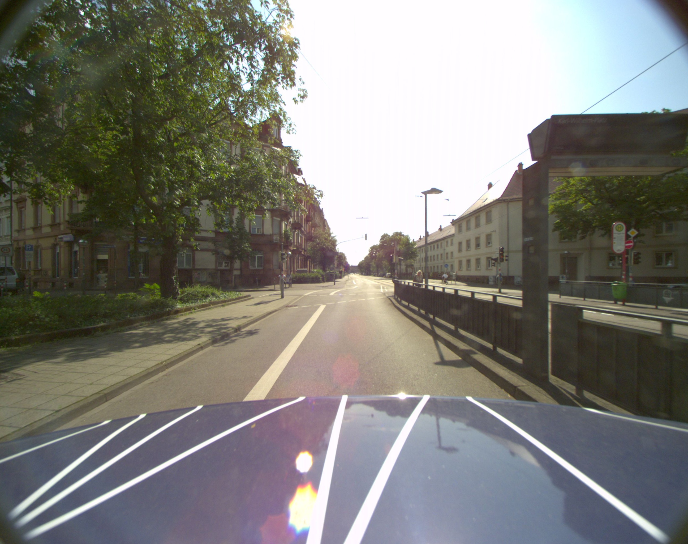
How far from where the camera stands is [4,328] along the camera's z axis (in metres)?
4.62

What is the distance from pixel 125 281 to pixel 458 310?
952 inches

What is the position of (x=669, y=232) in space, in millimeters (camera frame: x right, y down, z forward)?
(30721, -3974, 22911)

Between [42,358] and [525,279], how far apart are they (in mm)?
8125

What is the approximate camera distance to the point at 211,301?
10.4 m

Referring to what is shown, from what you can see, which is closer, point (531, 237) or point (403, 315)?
point (531, 237)

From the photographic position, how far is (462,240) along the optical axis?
38.9 meters

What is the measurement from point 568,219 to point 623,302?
15.3m

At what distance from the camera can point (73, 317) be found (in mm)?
5600

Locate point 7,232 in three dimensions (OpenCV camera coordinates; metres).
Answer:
(-34.01, -4.25, 24.33)

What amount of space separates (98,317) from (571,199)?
31.8m

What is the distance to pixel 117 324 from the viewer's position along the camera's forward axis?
6119mm

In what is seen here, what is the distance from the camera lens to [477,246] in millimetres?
34596

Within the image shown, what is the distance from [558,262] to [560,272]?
43.7 inches

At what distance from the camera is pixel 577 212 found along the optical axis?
21374 mm

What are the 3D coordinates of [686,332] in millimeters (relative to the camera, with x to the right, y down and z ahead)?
(9137, 1537, 6474)

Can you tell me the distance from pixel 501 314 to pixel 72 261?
2963 cm

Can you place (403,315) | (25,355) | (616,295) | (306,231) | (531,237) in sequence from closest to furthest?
(531,237), (25,355), (403,315), (616,295), (306,231)

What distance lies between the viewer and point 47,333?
16.2 ft

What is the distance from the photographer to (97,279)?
18.8 metres

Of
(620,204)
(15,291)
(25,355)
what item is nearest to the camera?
(25,355)

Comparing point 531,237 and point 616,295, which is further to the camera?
point 616,295

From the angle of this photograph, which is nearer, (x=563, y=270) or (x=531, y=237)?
(x=531, y=237)
